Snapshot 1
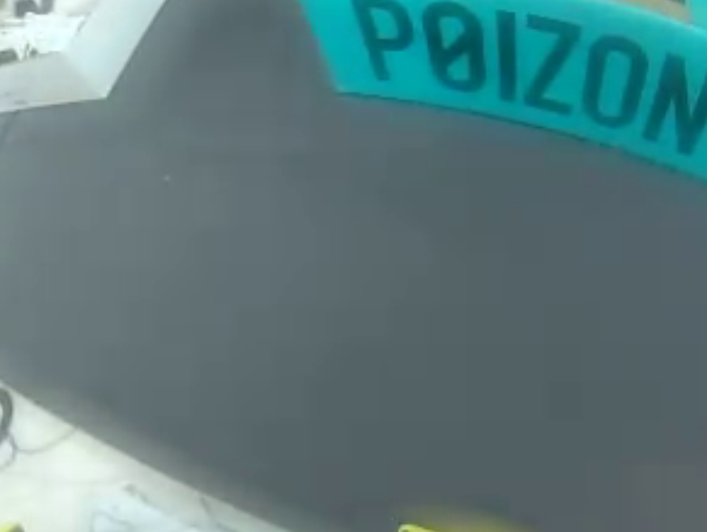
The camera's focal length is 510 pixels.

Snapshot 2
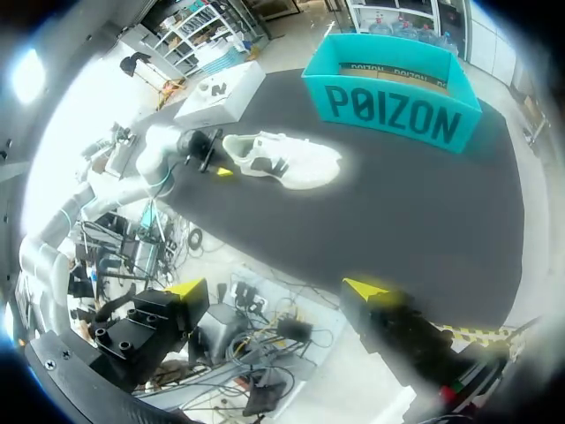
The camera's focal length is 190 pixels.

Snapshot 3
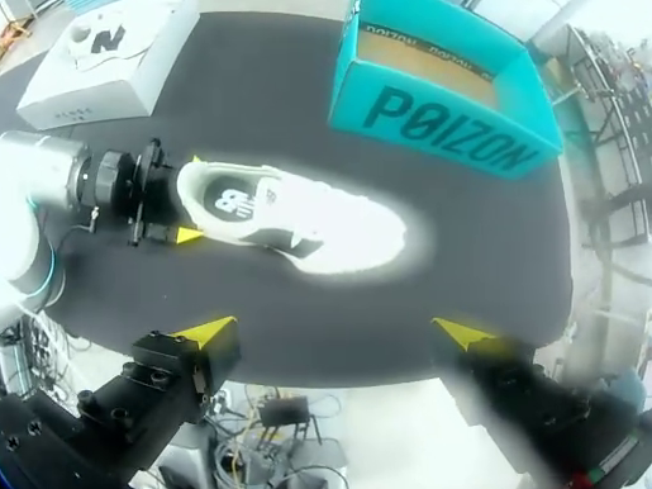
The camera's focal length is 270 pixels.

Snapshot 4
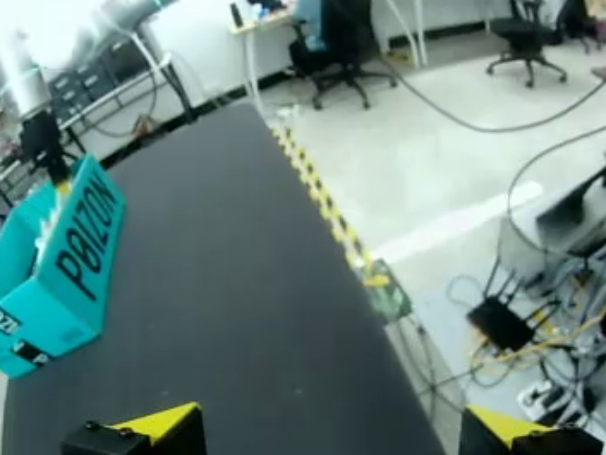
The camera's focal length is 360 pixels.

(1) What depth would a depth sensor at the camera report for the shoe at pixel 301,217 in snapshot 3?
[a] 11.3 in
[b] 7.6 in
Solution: a
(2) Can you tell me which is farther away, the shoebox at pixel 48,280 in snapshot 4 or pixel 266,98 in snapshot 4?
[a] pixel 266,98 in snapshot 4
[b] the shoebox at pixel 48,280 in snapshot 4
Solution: a
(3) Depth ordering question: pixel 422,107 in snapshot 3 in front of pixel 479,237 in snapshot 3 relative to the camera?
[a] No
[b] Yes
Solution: b
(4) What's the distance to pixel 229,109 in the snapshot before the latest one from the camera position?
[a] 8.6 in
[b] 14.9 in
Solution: b
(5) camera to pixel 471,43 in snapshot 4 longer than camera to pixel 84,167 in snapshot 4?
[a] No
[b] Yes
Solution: b
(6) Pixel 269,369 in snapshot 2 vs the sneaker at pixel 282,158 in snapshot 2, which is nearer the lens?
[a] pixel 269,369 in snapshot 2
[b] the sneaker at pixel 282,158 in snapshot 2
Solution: b
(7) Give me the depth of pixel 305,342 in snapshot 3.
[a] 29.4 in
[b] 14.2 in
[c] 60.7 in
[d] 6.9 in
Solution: b
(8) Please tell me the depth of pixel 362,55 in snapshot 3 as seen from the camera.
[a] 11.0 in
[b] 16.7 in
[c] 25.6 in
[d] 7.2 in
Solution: b
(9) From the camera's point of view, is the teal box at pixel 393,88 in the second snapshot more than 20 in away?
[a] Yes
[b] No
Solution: b
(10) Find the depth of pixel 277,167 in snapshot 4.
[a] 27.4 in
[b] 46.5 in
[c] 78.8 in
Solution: a
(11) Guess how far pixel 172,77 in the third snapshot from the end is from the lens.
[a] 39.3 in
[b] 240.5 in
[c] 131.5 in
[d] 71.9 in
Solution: c
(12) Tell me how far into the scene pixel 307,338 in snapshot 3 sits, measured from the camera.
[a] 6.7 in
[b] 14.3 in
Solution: b
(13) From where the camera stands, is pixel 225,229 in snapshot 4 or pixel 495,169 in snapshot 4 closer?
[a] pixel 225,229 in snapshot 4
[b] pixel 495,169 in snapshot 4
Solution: a
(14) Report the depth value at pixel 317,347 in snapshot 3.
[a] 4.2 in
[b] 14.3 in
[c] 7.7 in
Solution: b
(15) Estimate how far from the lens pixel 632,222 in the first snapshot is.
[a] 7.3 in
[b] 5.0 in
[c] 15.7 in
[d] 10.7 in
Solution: c
